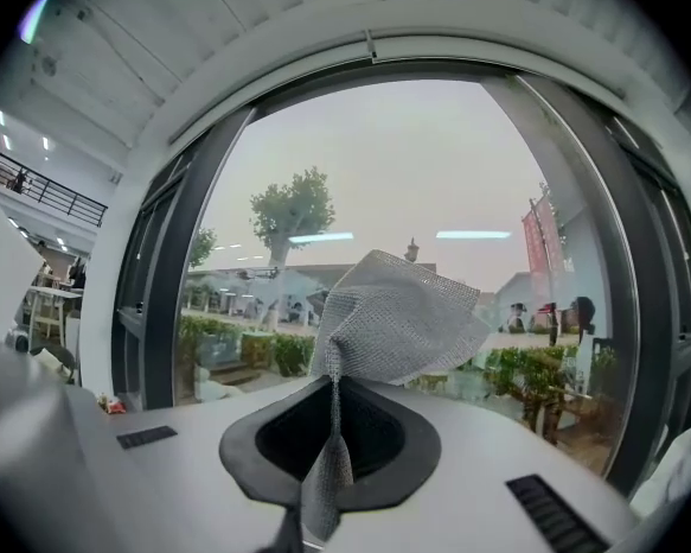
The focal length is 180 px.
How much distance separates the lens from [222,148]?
712 mm

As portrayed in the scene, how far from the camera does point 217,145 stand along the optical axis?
682 millimetres

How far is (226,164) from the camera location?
0.758m

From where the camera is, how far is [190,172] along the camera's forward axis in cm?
58.3

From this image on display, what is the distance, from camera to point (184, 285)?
59.3 cm

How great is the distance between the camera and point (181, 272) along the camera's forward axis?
588 mm
